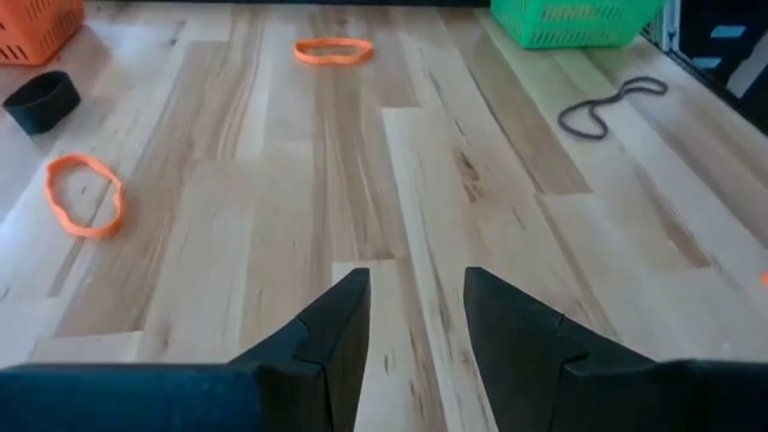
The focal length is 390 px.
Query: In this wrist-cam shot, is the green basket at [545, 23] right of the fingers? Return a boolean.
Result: true
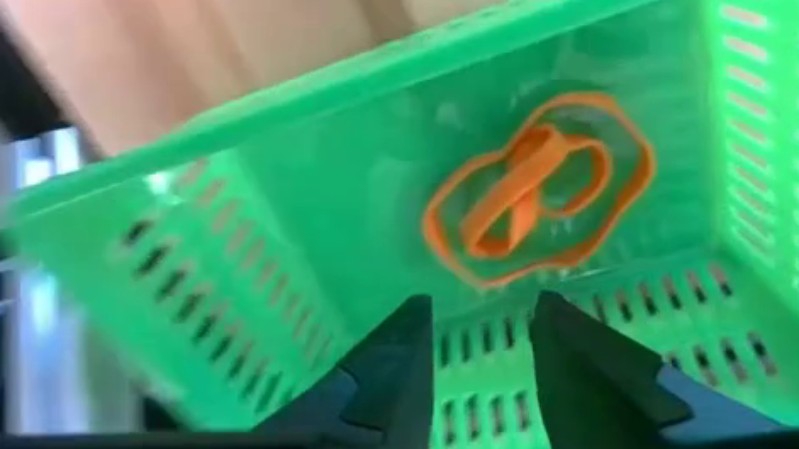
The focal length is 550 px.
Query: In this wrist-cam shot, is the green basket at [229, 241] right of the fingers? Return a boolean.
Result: false
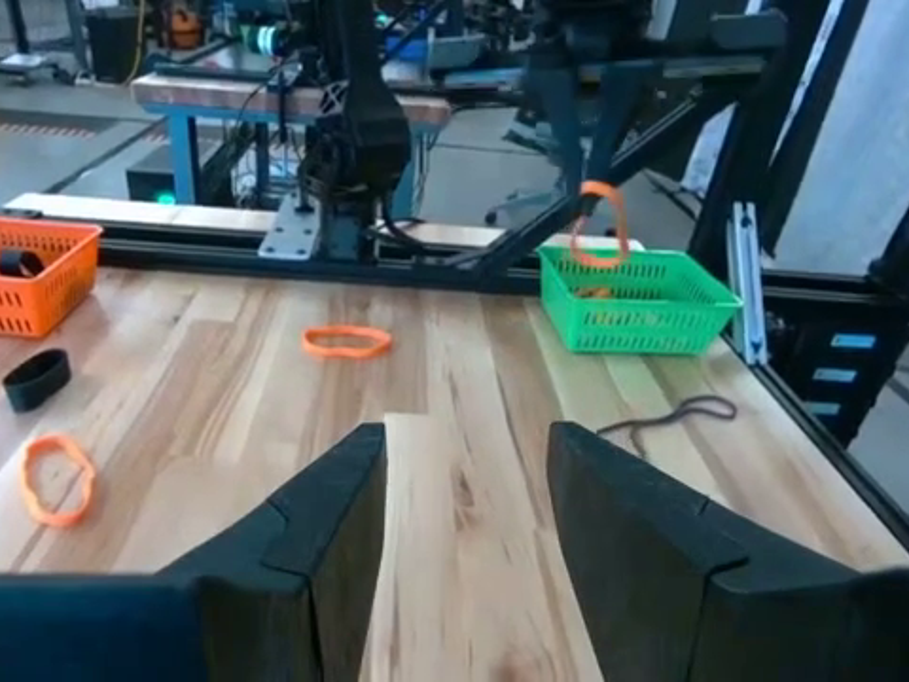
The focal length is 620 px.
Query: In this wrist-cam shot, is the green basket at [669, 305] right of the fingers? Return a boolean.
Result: true
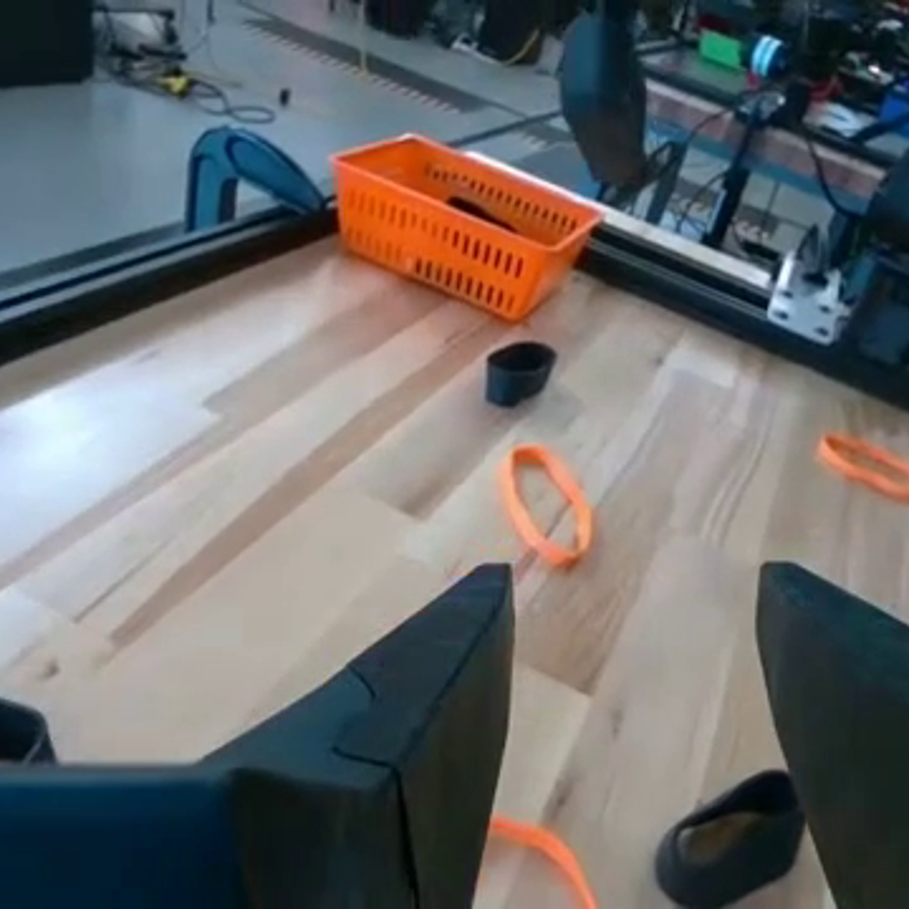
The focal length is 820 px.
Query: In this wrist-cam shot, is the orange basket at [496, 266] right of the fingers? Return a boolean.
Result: false
